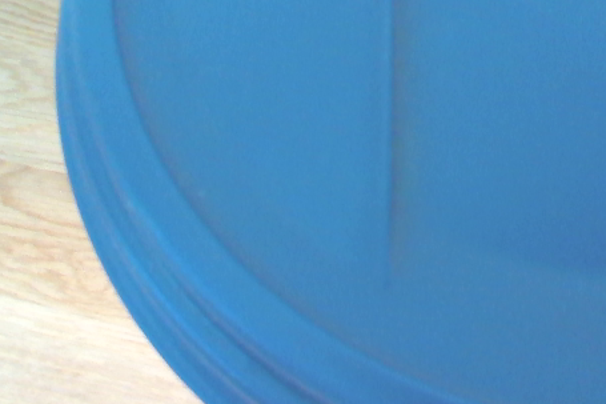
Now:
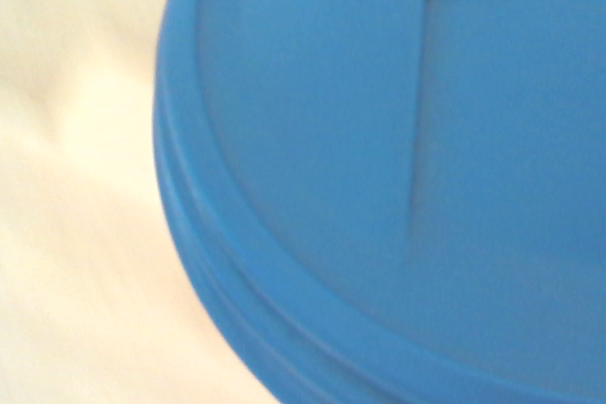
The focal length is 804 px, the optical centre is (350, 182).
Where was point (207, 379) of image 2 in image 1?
out of view
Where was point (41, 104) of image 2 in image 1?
out of view
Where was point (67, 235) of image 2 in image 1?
out of view
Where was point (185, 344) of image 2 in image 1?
out of view
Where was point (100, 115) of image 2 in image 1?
out of view
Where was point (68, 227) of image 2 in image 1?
out of view
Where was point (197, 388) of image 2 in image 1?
out of view
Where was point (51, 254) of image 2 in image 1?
out of view
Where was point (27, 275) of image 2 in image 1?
out of view
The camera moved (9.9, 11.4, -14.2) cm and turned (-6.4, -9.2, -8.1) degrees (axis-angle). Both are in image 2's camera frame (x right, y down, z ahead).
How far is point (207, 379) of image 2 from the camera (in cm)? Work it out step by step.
Match in image 1: out of view, so can't triangulate
Estimated depth ≈ 40.4 cm
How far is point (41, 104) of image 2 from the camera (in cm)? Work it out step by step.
Match in image 1: out of view, so can't triangulate
Estimated depth ≈ 41.0 cm
